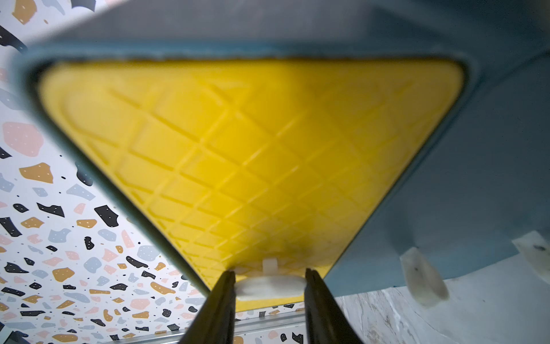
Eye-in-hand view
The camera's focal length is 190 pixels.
Okay, how far behind the white tab handle at pixel (270,287) does the surface at (103,291) sit in millimeters? No need to be exact. 443
Tell me by how much the surface at (144,277) is farther from the camera than the surface at (198,283). Use millimeters. No need to be exact. 419
what depth is the surface at (178,243) at
Use millimeters. No need to be exact. 72
Is the surface at (229,213) or the surface at (309,269) the nearer one? surface at (229,213)
